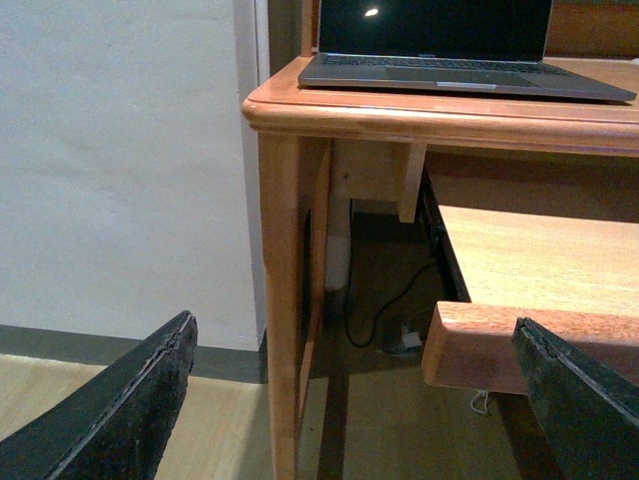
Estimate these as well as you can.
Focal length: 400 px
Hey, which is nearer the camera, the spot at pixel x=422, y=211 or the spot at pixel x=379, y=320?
The spot at pixel x=422, y=211
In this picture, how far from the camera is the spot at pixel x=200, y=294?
83.2cm
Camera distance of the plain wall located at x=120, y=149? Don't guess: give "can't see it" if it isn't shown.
67.4cm
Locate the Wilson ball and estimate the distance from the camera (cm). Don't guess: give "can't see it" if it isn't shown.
can't see it
